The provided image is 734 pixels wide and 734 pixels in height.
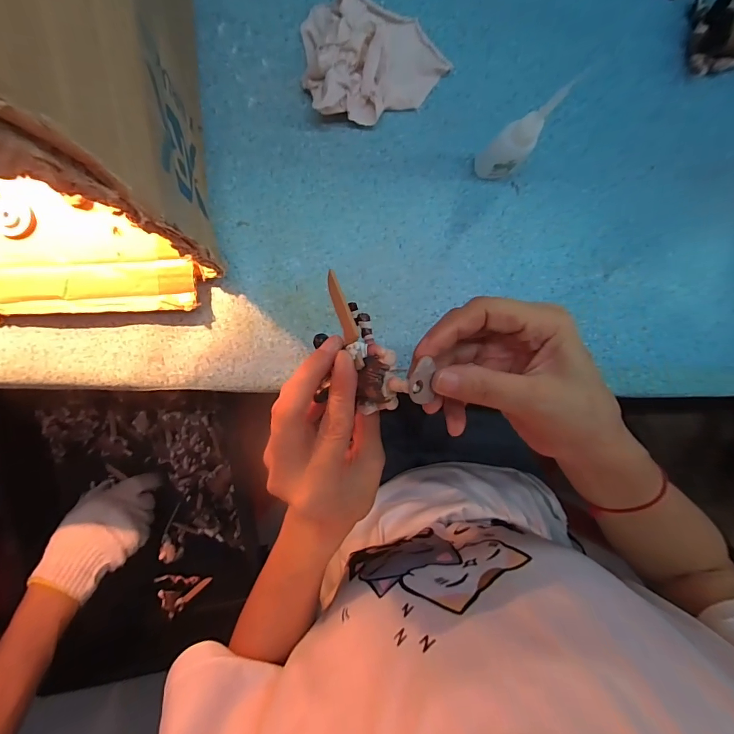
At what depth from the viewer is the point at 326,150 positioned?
298 mm

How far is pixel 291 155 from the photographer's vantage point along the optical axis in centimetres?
29.6

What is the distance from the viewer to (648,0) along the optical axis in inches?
12.27

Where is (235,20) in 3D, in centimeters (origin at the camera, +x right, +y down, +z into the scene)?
(-10.0, -26.3, 28.4)

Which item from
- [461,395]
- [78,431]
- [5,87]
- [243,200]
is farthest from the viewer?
[78,431]

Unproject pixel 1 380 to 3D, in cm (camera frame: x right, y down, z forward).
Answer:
(-27.3, 1.0, 28.8)

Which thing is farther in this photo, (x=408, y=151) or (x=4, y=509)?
(x=4, y=509)

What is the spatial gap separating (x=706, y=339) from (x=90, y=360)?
1.641 ft

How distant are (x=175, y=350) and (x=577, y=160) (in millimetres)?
360

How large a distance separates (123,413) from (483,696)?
563 millimetres

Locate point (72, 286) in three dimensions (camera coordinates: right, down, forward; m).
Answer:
(-0.215, -0.059, 0.279)

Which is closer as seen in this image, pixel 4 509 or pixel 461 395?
pixel 461 395

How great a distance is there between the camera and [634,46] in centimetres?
31.4

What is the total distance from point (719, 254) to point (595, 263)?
10.4cm

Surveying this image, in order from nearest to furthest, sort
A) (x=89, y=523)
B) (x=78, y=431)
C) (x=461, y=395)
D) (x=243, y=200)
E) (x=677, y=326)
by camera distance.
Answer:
1. (x=461, y=395)
2. (x=243, y=200)
3. (x=677, y=326)
4. (x=89, y=523)
5. (x=78, y=431)

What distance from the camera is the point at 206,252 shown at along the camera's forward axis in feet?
0.807

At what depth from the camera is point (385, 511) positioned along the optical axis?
452mm

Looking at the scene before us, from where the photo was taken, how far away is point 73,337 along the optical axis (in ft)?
0.957

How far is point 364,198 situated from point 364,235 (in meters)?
0.028

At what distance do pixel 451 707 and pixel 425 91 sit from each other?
0.394 meters

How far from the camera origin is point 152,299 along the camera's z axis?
0.284 m

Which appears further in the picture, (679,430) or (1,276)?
(679,430)

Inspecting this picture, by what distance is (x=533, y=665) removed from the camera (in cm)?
20.6
